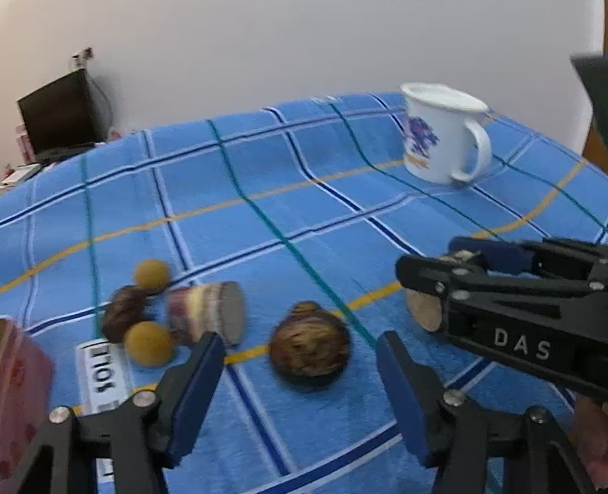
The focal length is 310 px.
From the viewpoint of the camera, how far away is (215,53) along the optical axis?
1.105 metres

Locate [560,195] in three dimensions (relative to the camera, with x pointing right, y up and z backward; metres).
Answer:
(0.294, 0.062, -0.259)

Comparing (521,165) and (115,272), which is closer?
(115,272)

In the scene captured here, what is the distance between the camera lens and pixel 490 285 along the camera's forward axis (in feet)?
0.333

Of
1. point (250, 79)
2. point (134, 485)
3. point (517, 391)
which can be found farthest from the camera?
point (250, 79)

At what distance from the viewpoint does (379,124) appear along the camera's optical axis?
36.9 centimetres

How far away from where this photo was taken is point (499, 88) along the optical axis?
3.097ft

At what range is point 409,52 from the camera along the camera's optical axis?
0.967m

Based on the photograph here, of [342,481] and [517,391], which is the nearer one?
[342,481]

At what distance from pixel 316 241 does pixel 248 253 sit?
0.053 meters

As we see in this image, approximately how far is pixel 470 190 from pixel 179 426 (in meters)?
0.341

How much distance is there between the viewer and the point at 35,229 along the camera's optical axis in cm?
22.7

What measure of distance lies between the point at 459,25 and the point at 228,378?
130.5cm

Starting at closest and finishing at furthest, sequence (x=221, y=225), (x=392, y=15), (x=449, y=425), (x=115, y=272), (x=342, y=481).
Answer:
(x=449, y=425) < (x=342, y=481) < (x=115, y=272) < (x=221, y=225) < (x=392, y=15)

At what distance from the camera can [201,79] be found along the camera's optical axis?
119.1 centimetres

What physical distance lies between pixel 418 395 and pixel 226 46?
1.391 meters

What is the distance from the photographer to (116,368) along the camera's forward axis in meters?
0.151

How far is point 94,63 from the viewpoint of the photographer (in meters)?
1.159

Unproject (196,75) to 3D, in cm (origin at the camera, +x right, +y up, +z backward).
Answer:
(-48.3, 78.4, -118.2)

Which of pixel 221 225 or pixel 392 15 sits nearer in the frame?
pixel 221 225

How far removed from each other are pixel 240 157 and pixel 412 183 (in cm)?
18.5

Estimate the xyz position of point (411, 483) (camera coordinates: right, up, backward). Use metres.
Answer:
(0.049, -0.105, -0.102)

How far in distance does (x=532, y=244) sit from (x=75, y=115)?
1.912m
